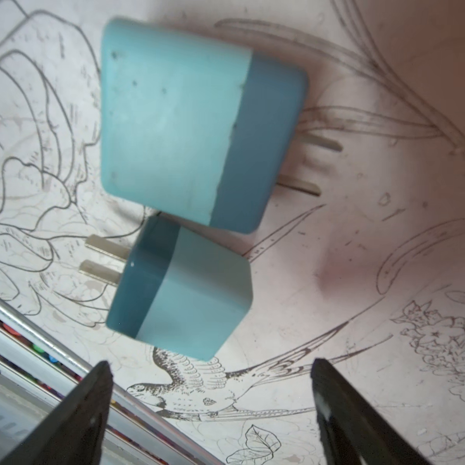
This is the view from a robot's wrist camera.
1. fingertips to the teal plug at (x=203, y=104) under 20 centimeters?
yes
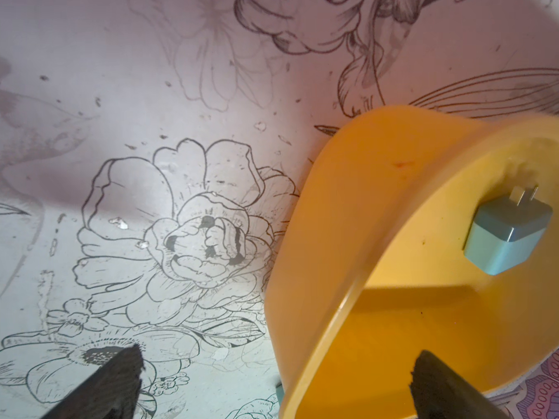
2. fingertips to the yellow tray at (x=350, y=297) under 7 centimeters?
yes
